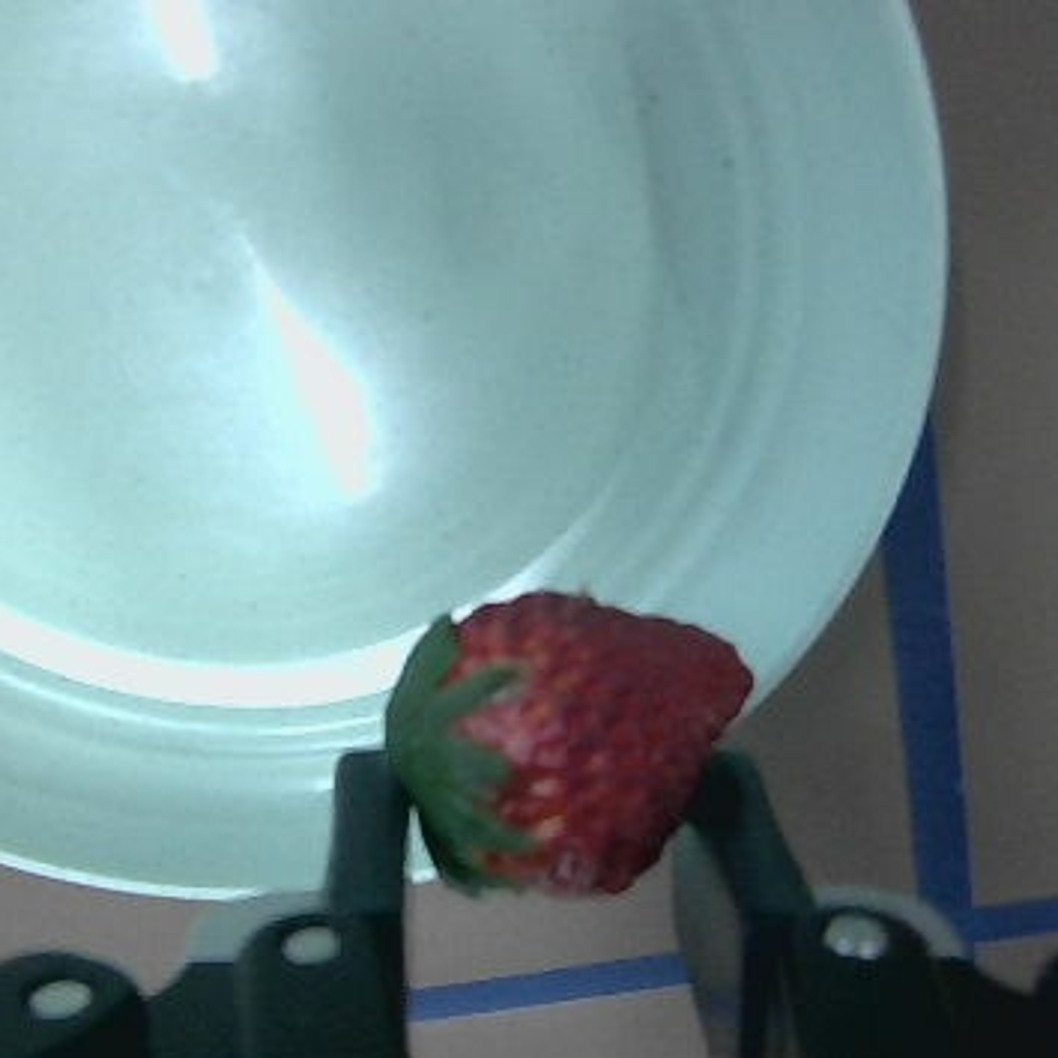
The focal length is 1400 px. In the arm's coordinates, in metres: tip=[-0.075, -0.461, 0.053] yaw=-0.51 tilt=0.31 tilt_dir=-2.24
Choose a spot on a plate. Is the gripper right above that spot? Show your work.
Plate: pixel (97, 255)
Spot straight below the gripper: (551, 569)
Offset right in the image ≈ -0.060 m
Offset up in the image ≈ 0.050 m
Image right, in the arm's axes = (cos(yaw), sin(yaw)) = (cos(-0.51), sin(-0.51)) = (0.873, -0.488)
Image up, in the arm's axes = (-sin(yaw), cos(yaw)) = (0.488, 0.873)
Move = offset right × image right + offset up × image up = -0.060 × (0.873, -0.488) + 0.050 × (0.488, 0.873) = (-0.028, 0.073) m
New position = tip + move = (-0.075, -0.461) + (-0.028, 0.073) = (-0.103, -0.388) m
Length of the move = √((-0.028)² + 0.073²) = 0.078 m
Lined up (within 0.02 m)? 0.078 ≥ 0.02, so no
